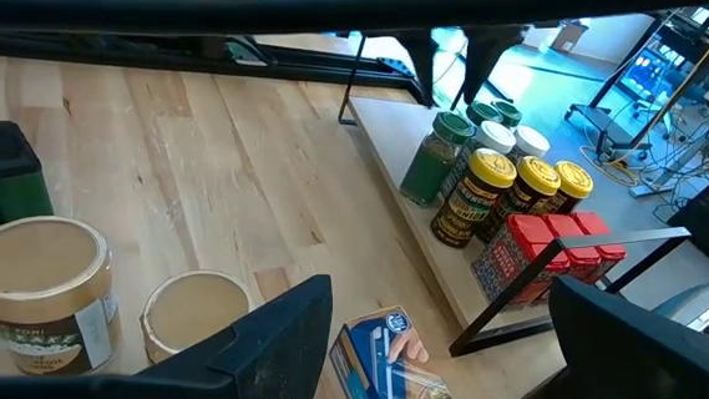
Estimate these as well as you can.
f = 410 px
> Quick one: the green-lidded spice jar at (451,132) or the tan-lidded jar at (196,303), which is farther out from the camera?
The green-lidded spice jar
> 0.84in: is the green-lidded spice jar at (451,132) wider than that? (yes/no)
Yes
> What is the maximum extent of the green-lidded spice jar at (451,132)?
11.3cm
